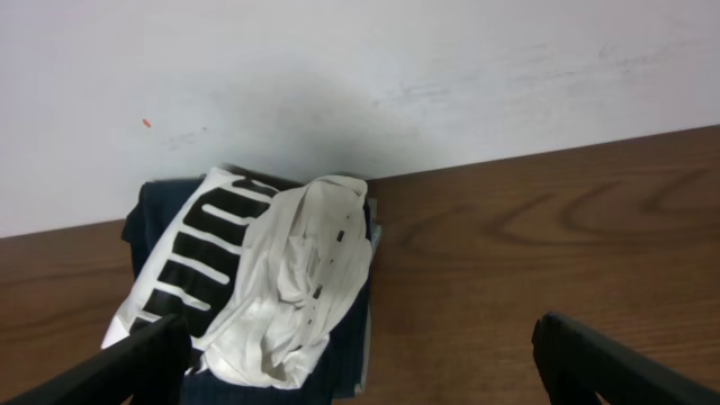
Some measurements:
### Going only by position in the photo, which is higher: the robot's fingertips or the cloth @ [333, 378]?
the robot's fingertips

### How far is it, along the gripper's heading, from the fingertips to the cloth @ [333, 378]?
around 0.17 m

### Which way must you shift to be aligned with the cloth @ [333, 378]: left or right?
left

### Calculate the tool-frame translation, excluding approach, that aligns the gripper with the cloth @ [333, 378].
left: 0.03 m, down: 0.24 m

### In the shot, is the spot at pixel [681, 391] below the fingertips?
yes

